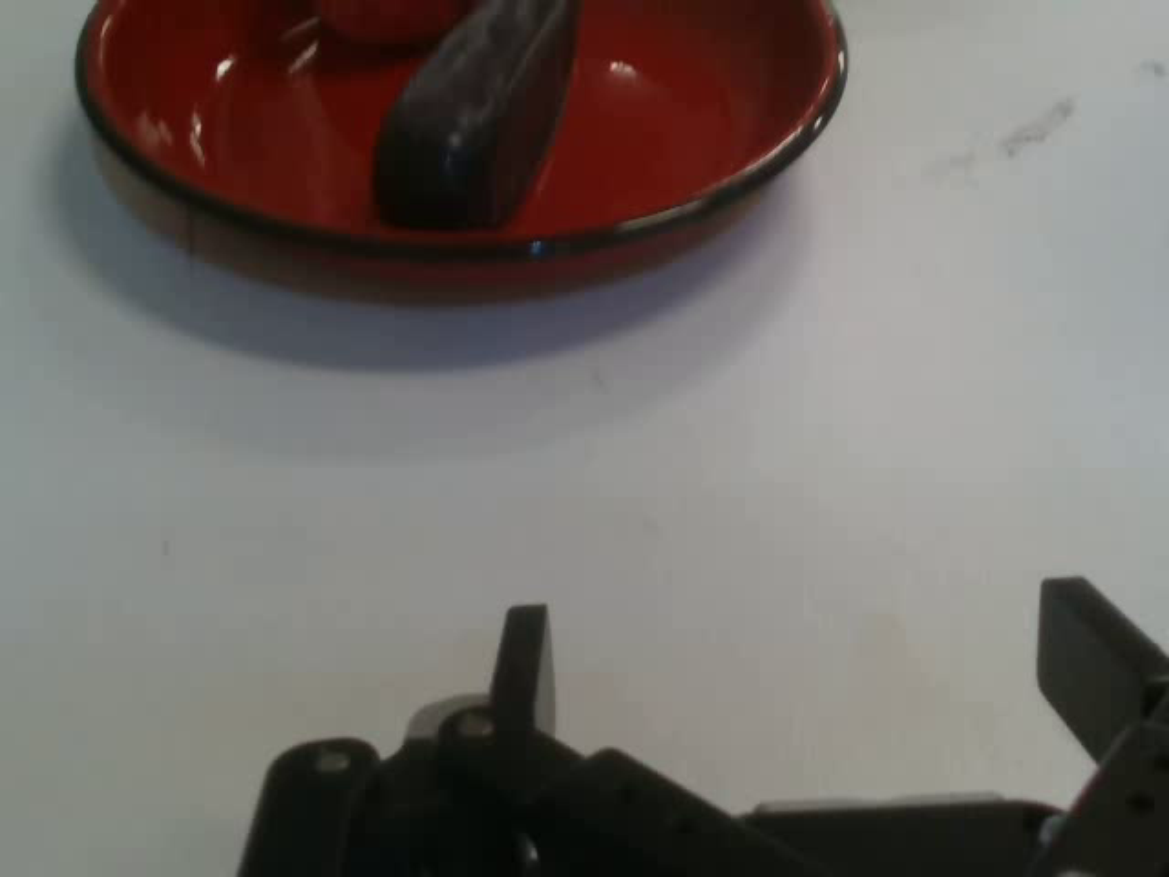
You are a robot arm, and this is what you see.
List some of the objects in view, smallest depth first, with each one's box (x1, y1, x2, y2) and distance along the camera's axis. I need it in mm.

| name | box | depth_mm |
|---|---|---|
| dark purple eggplant | [374, 0, 579, 230] | 308 |
| red bowl | [77, 0, 846, 285] | 374 |

